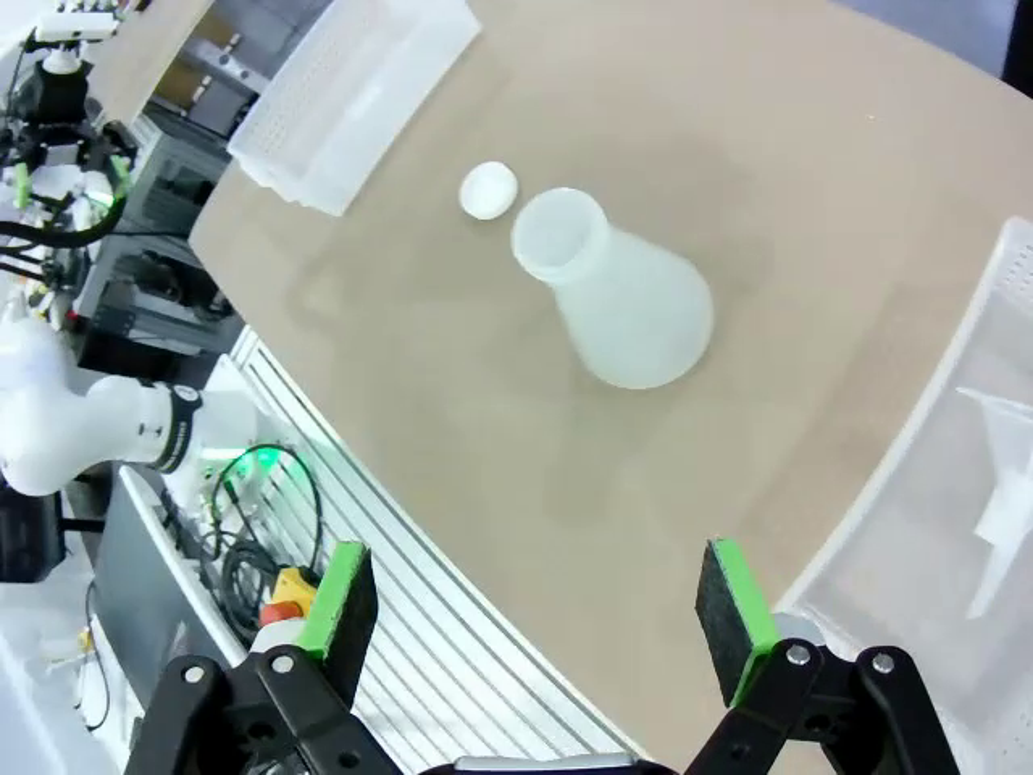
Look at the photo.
**Question:** What's the small white round stopper's width?
**Answer:** about 5.5cm

**Question:** Depth of the small white round stopper from the viewer?
**Answer:** about 50.6cm

